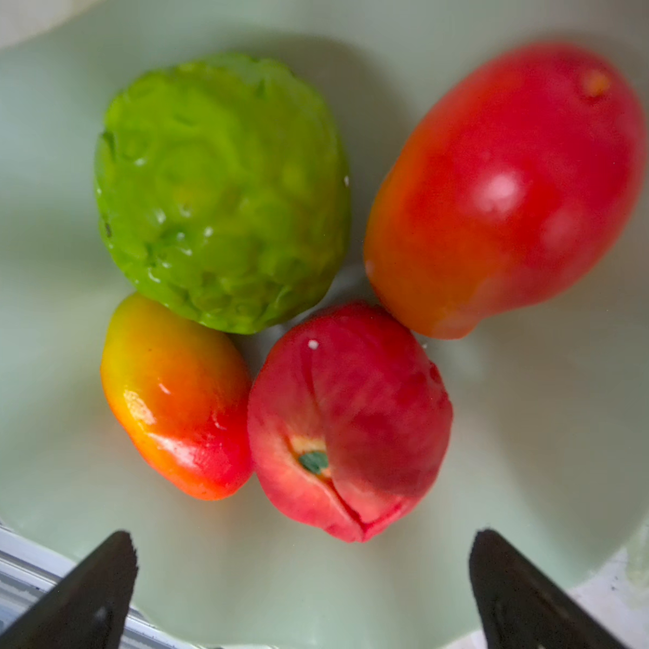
Q: Determine the physical width of the red apple seen at (351,413). (Unit: mm) No need to be exact. Format: JSON
A: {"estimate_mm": 61}
Q: Tell me how far into the scene the red apple seen at (351,413) sits, measured from the camera. (Unit: mm) No need to be exact. Format: JSON
A: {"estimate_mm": 93}
Q: How far do you reckon the red apple seen at (351,413) is from the green dish seen at (592,382)? (Unit: mm) No need to be exact. Format: JSON
A: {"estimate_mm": 72}
